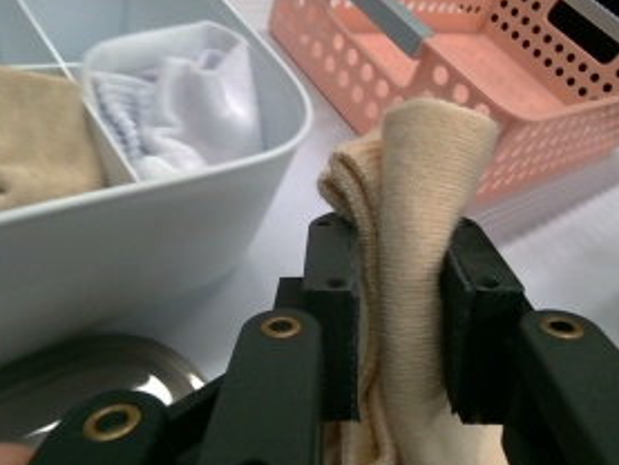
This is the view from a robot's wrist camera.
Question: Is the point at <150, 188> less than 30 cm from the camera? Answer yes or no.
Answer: yes

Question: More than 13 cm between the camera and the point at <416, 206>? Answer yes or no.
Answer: no

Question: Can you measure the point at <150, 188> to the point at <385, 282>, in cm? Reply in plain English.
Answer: distance from the point at <150, 188> to the point at <385, 282> is roughly 7.0 cm

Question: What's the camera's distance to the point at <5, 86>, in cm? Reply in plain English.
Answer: Relative to the camera, the point at <5, 86> sits at a depth of 14.9 cm.

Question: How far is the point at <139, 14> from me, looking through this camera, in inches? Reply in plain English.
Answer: Measured from the camera, the point at <139, 14> is 9.7 in away.

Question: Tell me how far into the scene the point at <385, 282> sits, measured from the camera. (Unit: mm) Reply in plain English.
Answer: Relative to the camera, the point at <385, 282> sits at a depth of 81 mm.

